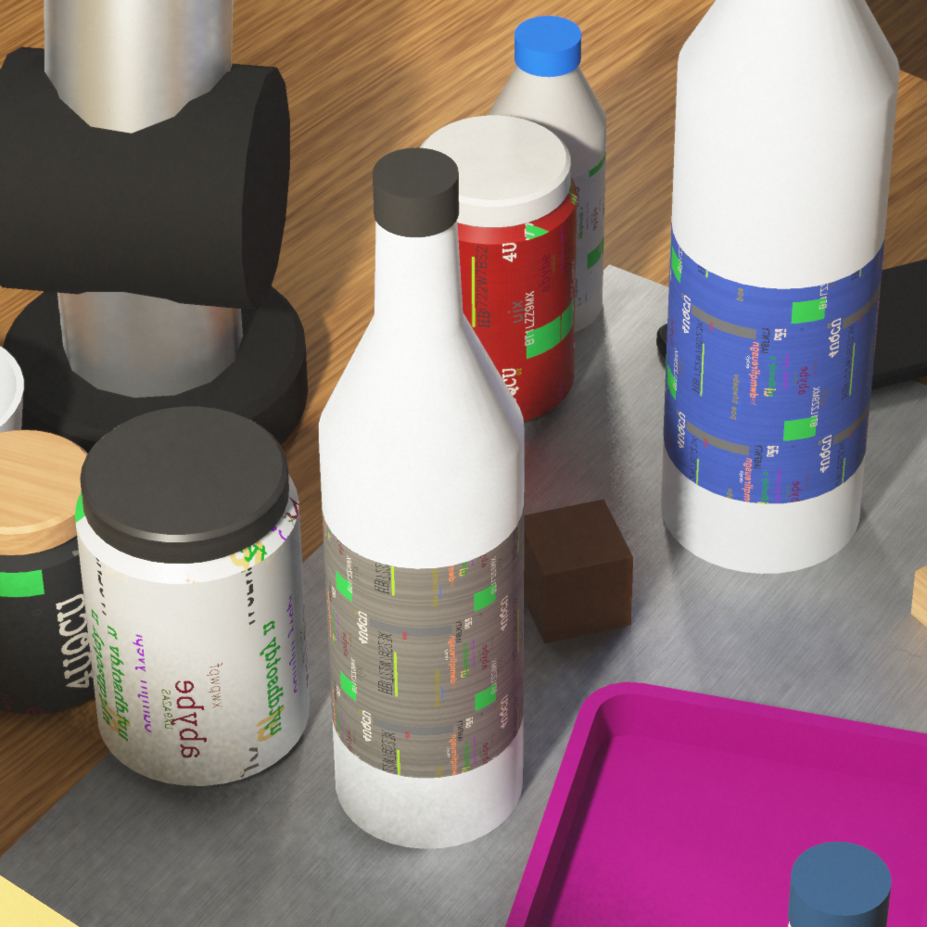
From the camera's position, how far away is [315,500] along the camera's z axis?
1.496 meters

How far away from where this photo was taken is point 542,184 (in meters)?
1.457

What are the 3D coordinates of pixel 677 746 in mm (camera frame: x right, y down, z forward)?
(87, 115, 1372)

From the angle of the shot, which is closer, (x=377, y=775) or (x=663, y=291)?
(x=377, y=775)

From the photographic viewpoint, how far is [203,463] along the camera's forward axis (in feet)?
4.280

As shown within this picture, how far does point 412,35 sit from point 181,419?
50.8 centimetres

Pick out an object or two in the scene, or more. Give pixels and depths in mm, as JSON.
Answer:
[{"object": "jar", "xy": [194, 595], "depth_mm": 1286}, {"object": "block", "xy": [577, 571], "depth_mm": 1402}]

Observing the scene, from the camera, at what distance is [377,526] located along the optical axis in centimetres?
122.8

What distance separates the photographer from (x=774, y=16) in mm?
1296

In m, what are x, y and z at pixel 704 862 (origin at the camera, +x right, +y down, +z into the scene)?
(0.095, 0.157, 1.323)

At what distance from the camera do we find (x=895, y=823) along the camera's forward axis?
1.338 metres

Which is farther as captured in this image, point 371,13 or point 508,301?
point 371,13

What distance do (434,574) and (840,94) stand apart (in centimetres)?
25.1

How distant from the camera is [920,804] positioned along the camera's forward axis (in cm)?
134.6

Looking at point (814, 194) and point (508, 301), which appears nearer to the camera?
point (814, 194)

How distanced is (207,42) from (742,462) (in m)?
0.287

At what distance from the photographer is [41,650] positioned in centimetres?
136.4

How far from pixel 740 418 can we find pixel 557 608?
0.362ft
